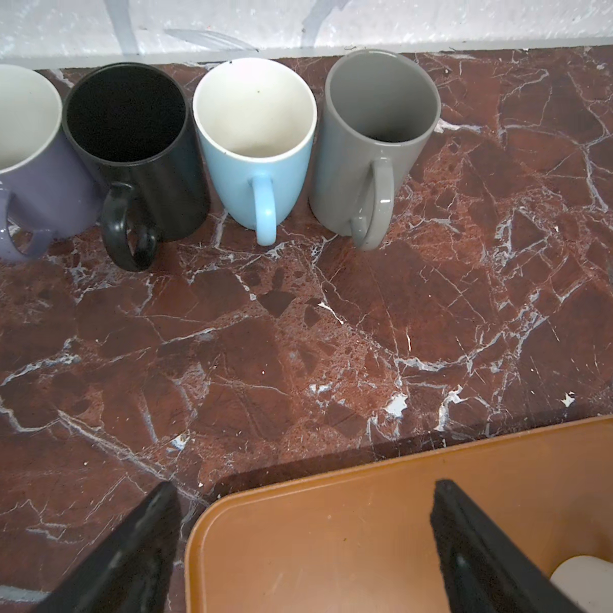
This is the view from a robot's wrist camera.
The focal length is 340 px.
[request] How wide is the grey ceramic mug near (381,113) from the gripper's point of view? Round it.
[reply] About 7 cm
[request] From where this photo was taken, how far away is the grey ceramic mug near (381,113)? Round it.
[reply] About 27 cm
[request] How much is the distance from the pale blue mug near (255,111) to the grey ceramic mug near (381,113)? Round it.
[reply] About 10 cm
